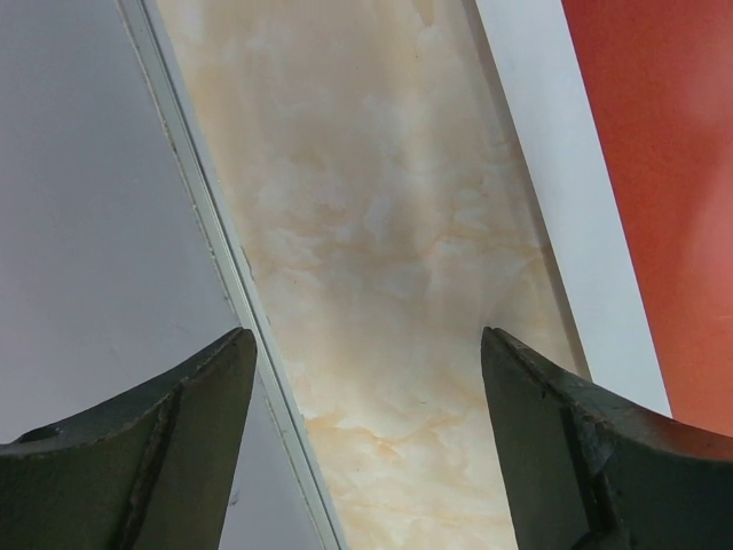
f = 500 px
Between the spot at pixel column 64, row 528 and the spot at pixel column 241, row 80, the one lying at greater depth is the spot at pixel column 241, row 80.
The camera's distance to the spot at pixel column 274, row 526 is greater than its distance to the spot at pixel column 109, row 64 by 64 millimetres.
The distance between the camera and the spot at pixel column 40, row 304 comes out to 172 millimetres.
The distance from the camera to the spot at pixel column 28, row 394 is 168 millimetres.
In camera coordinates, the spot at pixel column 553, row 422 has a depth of 92 millimetres.
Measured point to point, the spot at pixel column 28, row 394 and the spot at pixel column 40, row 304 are 31 millimetres apart.
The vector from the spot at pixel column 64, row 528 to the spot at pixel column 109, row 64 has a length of 171 millimetres.
